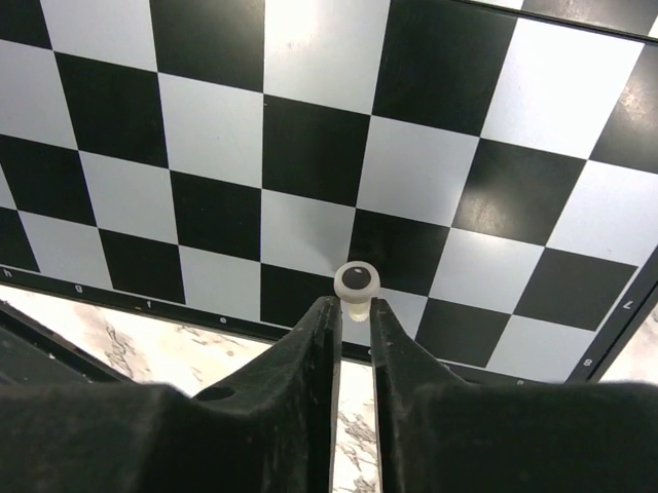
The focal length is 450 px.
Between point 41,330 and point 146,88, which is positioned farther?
point 41,330

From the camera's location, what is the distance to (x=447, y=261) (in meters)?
0.151

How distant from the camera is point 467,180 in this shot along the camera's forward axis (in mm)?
132

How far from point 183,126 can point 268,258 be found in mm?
53

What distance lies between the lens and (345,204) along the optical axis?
0.481ft

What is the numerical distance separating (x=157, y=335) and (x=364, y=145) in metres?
0.160

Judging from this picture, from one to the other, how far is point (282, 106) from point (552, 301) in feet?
0.369

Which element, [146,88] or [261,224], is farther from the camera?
[261,224]

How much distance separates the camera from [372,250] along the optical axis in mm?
155

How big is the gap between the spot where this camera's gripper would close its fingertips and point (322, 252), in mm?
23

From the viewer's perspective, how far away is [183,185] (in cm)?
15.6

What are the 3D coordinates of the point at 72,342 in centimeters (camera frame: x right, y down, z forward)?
(-13.8, 5.2, 25.4)

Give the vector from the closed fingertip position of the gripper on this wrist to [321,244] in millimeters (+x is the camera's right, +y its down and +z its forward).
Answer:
(-11, -20, 9)

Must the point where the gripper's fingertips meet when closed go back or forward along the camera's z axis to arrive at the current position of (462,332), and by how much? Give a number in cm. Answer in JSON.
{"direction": "forward", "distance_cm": 2.0}

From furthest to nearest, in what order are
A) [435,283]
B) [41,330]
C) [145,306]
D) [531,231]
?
[41,330]
[145,306]
[435,283]
[531,231]

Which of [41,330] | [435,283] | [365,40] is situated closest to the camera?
[365,40]

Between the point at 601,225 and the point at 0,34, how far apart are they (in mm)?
188

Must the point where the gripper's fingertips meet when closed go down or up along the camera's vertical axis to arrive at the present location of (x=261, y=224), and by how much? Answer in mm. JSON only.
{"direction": "up", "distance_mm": 27}

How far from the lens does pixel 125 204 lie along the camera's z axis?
166 mm

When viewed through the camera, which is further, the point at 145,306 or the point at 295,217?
the point at 145,306

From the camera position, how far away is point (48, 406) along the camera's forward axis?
0.115 ft

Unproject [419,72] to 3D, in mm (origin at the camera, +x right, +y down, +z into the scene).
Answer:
(24, -46, 117)

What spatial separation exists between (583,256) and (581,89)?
0.055 m

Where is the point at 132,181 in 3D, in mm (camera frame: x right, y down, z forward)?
(-67, -22, 159)

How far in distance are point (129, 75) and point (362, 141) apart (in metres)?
0.071

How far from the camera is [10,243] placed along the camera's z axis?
191mm

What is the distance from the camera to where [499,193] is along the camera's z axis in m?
0.132
